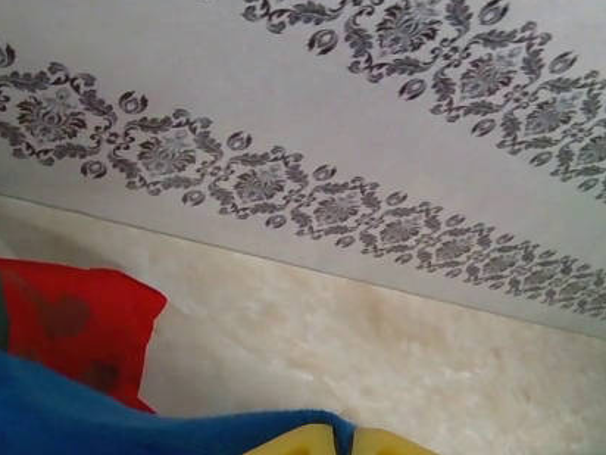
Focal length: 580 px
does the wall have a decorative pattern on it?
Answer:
yes, it does
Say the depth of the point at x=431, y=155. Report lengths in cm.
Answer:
35.3
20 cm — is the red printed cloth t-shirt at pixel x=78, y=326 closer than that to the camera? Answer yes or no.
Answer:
no
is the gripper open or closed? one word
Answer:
closed
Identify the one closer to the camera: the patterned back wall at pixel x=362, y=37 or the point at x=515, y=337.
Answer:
patterned back wall at pixel x=362, y=37
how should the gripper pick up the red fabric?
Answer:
pinch it gently by an edge
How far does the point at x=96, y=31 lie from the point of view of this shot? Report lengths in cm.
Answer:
25.6
